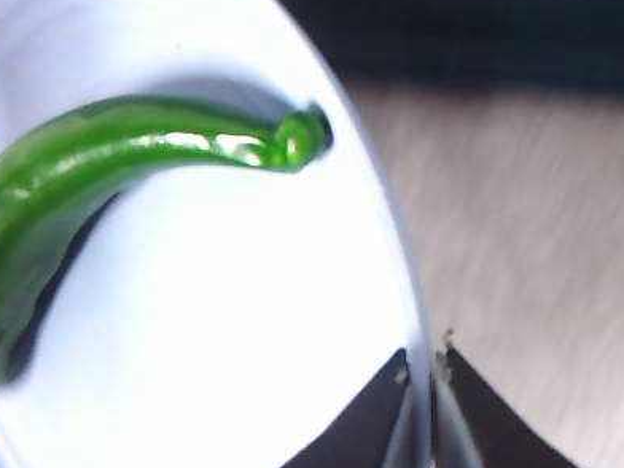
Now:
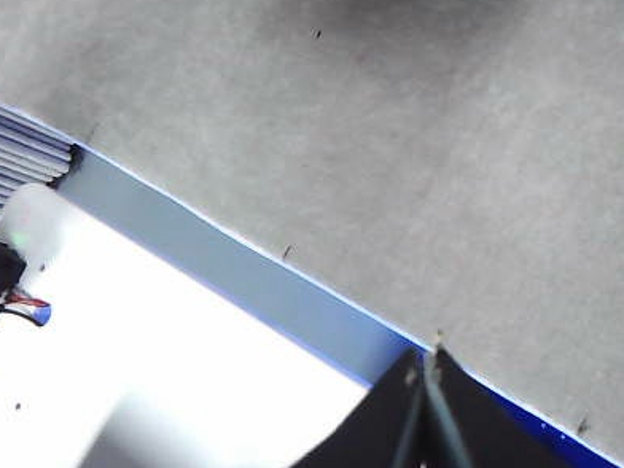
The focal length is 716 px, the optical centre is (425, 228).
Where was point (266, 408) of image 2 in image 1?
out of view
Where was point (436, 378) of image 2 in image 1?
on the gripper
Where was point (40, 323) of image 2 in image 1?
out of view
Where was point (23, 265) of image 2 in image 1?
out of view
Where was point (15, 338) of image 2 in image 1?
out of view
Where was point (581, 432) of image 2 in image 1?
out of view
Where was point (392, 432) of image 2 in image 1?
on the gripper
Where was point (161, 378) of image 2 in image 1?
out of view
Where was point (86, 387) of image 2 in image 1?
out of view
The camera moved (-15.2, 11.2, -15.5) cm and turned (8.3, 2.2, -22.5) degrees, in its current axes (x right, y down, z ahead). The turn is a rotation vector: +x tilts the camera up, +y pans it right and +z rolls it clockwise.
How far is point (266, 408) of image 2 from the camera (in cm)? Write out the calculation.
In image 1: out of view, so can't triangulate
Estimated depth ≈ 45.2 cm
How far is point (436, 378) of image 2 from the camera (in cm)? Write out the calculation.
In image 1: it moves with the camera, so can't triangulate
Estimated depth ≈ 11.4 cm
